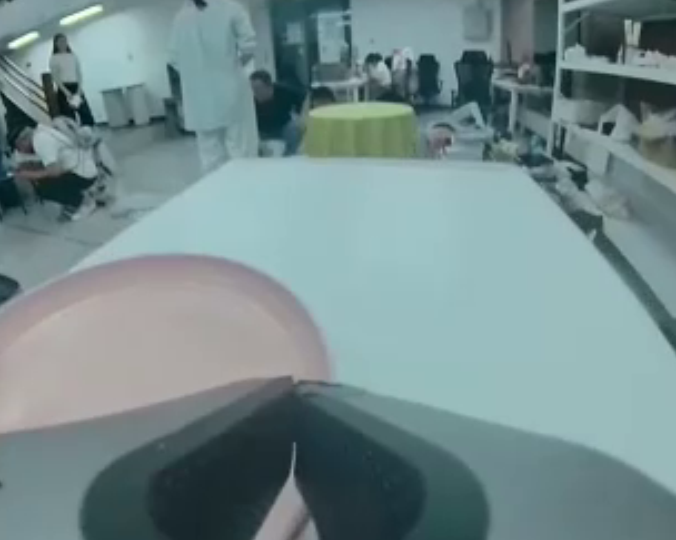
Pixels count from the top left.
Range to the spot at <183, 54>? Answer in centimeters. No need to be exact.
~143 centimeters

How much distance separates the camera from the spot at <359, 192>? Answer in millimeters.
~517 millimeters

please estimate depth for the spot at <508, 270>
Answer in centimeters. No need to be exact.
~34 centimeters

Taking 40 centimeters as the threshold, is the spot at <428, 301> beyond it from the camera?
No

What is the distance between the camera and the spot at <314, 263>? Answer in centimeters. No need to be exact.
~36 centimeters

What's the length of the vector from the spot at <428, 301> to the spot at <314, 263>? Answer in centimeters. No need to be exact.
~12 centimeters

